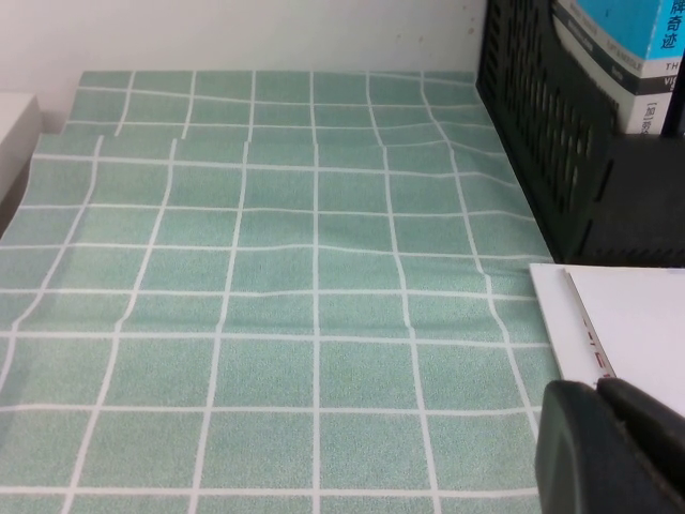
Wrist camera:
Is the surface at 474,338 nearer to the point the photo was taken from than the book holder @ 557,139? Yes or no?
Yes.
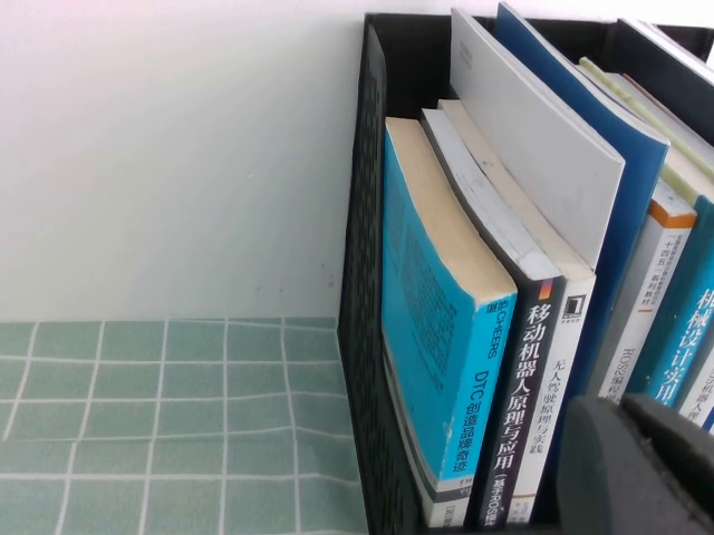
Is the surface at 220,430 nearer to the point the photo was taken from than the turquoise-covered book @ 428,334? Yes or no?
No.
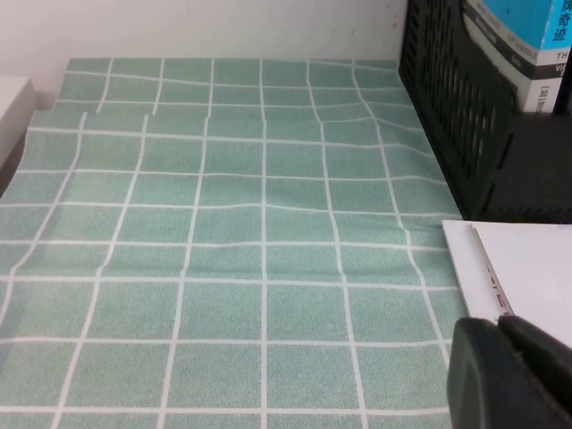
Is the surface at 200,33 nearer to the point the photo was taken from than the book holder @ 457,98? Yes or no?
No.
